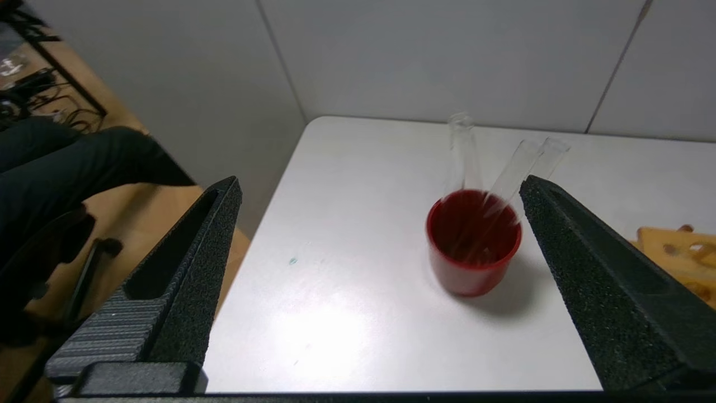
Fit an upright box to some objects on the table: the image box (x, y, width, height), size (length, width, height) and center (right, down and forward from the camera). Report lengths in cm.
- red plastic cup: [426, 190, 96, 107]; [8.2, 8.0, 9.1]; [11.0, 4.8, 36.0] cm

